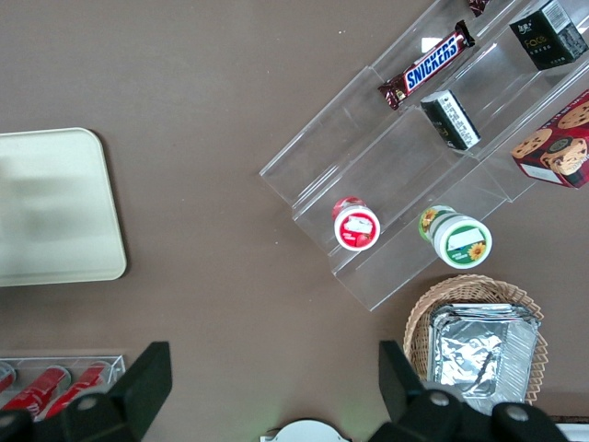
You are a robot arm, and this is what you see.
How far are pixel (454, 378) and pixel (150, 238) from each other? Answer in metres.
~0.566 m
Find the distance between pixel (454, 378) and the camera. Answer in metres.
~0.617 m
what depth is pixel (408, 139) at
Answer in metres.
~0.577 m
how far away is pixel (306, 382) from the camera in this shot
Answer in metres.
~0.694 m
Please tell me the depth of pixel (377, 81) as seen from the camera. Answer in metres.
~0.548 m
